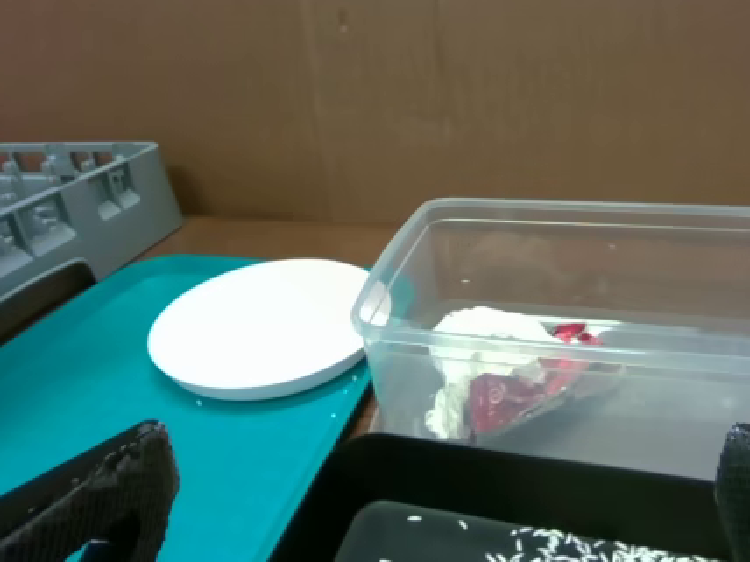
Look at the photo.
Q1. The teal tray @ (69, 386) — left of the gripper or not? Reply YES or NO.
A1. YES.

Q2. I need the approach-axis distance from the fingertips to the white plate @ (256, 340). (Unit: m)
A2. 0.303 m.

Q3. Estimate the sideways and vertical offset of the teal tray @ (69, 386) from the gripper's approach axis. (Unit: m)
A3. 0.278 m to the left / 0.196 m down.

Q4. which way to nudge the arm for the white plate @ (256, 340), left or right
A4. Left.

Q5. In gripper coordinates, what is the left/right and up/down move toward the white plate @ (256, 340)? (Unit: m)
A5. 0.149 m to the left / 0.183 m down.

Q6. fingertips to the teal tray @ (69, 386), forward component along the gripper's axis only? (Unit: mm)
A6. 261 mm.

